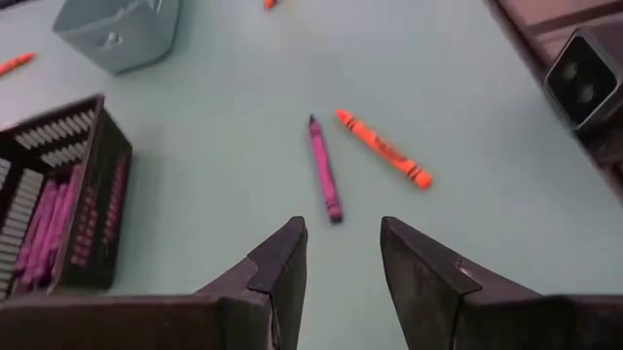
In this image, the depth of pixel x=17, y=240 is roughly 244 millimetres.
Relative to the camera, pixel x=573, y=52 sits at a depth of 174 millimetres.
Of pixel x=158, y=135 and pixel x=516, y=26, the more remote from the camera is pixel x=158, y=135.
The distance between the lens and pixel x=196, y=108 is 308 millimetres.
